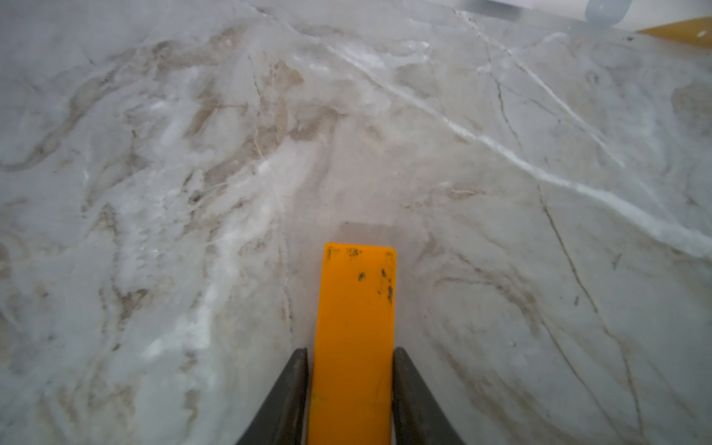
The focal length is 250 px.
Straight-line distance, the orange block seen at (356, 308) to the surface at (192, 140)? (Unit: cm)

10.9 cm

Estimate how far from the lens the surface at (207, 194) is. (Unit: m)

0.116 m

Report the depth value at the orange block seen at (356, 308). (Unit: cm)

8.7 cm

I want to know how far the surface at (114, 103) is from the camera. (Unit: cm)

12.6 cm

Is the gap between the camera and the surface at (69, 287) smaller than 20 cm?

yes

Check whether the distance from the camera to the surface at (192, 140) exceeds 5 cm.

yes

